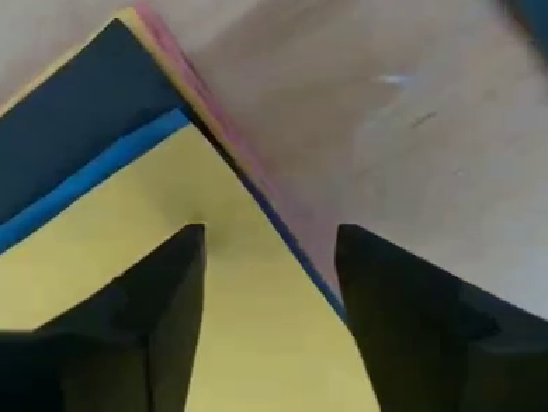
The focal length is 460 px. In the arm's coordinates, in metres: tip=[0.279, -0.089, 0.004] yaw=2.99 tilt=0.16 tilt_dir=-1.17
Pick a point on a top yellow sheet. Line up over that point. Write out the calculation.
Top yellow sheet: pixel (226, 187)
Where the gripper would land: (258, 232)
Gap right in the image ≈ -0.008 m
Gap up in the image ≈ 0.013 m
Image right, in the arm's axes = (cos(yaw), sin(yaw)) = (cos(2.99), sin(2.99)) = (-0.989, 0.151)
Image up, in the arm's axes = (-sin(yaw), cos(yaw)) = (-0.151, -0.989)
Move = gap right × image right + gap up × image up = -0.008 × (-0.989, 0.151) + 0.013 × (-0.151, -0.989) = (0.006, -0.014) m
Goal = tip + move = (0.279, -0.089) + (0.006, -0.014) = (0.285, -0.103) m
Distance to move = √(0.006² + (-0.014)²) = 0.015 m
Lined up already (within 0.02 m)? 0.015 < 0.02, so yes
